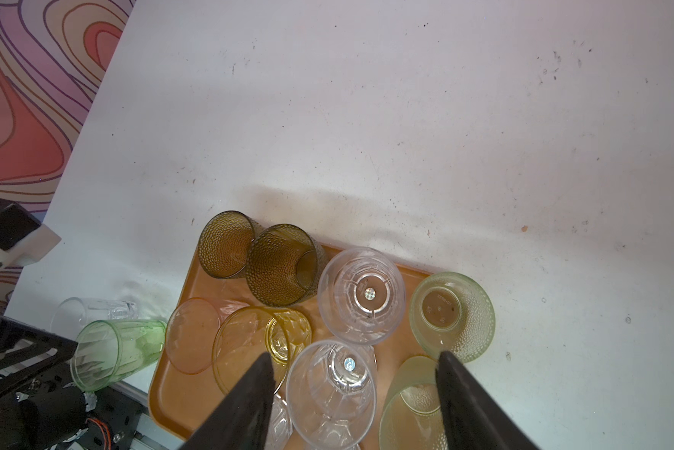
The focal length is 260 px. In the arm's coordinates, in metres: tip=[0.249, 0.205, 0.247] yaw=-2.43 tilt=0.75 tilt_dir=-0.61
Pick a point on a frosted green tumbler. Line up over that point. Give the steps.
Frosted green tumbler: pixel (120, 345)
Spot straight below the gripper: (389, 315)
Gap right in the picture: about -0.315 m
Gap up in the picture: about -0.031 m
Picture right, in the arm's axes = (cos(yaw), sin(yaw)) = (cos(-2.43), sin(-2.43)) = (-0.757, -0.653)
Picture up, in the arm's axes = (-sin(yaw), cos(yaw)) = (0.653, -0.757)
Move = gap right * picture right + gap up * picture up = -0.315 * (-0.757, -0.653) + (-0.031) * (0.653, -0.757) = (0.218, 0.229) m
Goal = tip + move = (0.249, 0.205) + (0.218, 0.229) = (0.467, 0.434) m
Distance to move = sqrt(0.218^2 + 0.229^2) = 0.316 m
Lined up before the move (within 0.02 m)? 0.316 >= 0.02, so no
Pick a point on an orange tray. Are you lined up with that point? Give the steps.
Orange tray: pixel (184, 398)
Spot straight below the gripper: (389, 315)
Gap right in the picture: about -0.282 m
Gap up in the picture: about -0.104 m
Picture right, in the arm's axes = (cos(yaw), sin(yaw)) = (cos(-2.43), sin(-2.43)) = (-0.757, -0.653)
Picture up, in the arm's axes = (-sin(yaw), cos(yaw)) = (0.653, -0.757)
Move = gap right * picture right + gap up * picture up = -0.282 * (-0.757, -0.653) + (-0.104) * (0.653, -0.757) = (0.146, 0.263) m
Goal = tip + move = (0.249, 0.205) + (0.146, 0.263) = (0.395, 0.468) m
Distance to move = sqrt(0.146^2 + 0.263^2) = 0.301 m
Lined up (within 0.02 m)? 0.301 >= 0.02, so no
